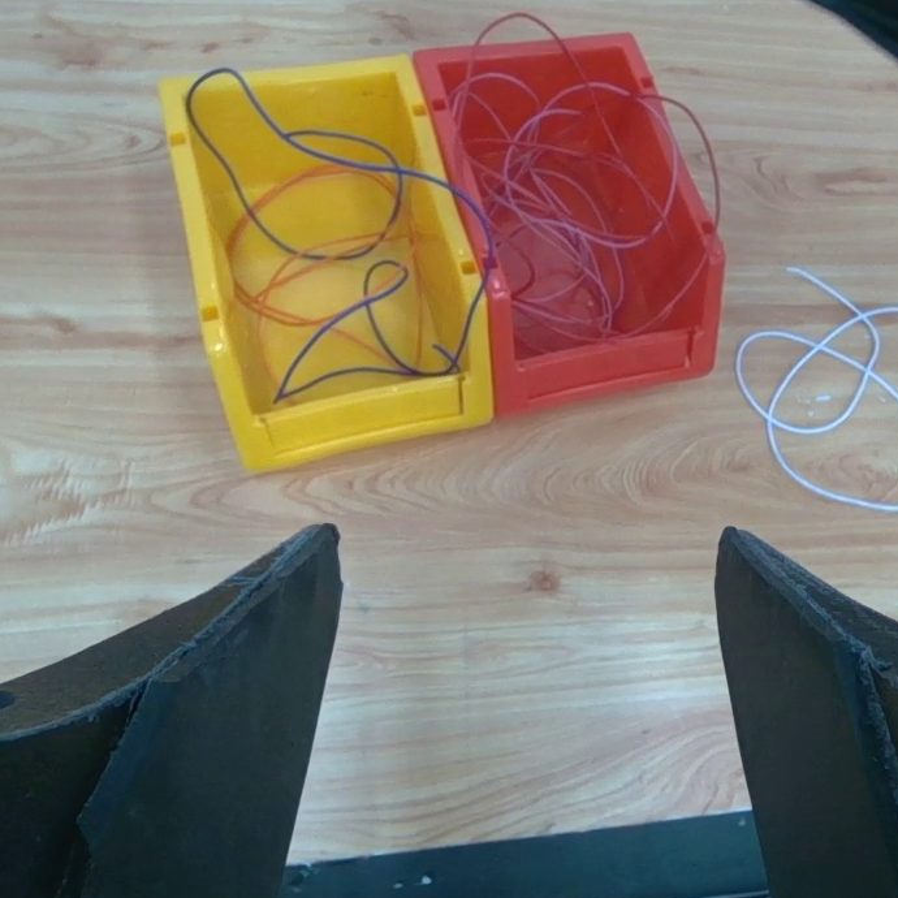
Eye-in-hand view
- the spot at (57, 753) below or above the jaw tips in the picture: below
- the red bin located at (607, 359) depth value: 42.3 centimeters
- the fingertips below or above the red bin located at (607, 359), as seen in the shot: below
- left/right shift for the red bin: 3.6 centimeters right
